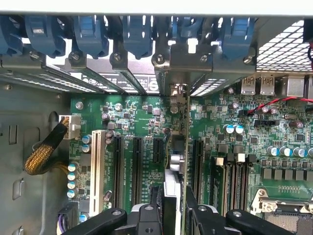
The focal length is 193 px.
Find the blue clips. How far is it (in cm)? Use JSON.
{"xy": [137, 35], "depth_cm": 7.7}
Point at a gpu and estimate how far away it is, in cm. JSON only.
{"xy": [180, 147], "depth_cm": 15.1}
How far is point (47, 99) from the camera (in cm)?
17.8
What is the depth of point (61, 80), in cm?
13.3
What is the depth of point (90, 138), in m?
0.20
